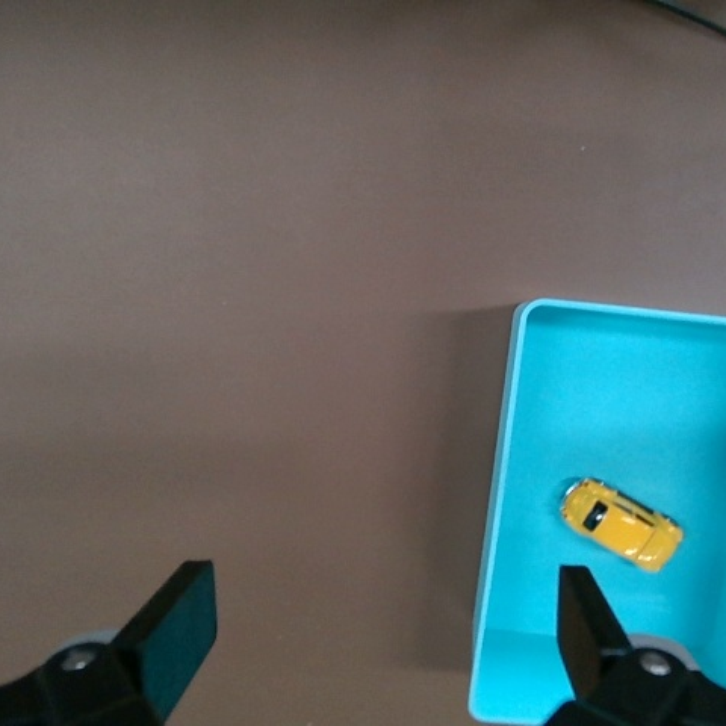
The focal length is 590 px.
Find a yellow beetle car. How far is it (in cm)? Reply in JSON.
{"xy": [599, 513], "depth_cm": 48.6}
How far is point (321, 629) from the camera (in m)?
0.54
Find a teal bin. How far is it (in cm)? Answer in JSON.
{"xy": [723, 422], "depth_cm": 49.9}
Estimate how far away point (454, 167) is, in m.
0.47
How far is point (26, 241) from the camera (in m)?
0.48
